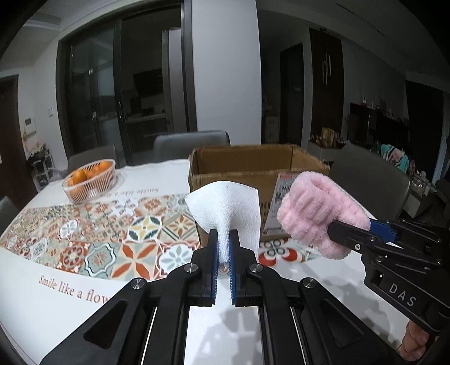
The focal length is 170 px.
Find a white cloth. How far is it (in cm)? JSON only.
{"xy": [221, 205], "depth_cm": 12.7}
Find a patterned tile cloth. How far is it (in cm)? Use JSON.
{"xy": [125, 238], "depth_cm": 33.2}
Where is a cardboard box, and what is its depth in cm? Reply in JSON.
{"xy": [255, 166], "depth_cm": 38.7}
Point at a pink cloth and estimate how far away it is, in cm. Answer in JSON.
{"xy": [314, 202], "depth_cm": 12.5}
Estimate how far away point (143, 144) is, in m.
3.026
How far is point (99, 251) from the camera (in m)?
0.291
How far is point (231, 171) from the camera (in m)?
0.388
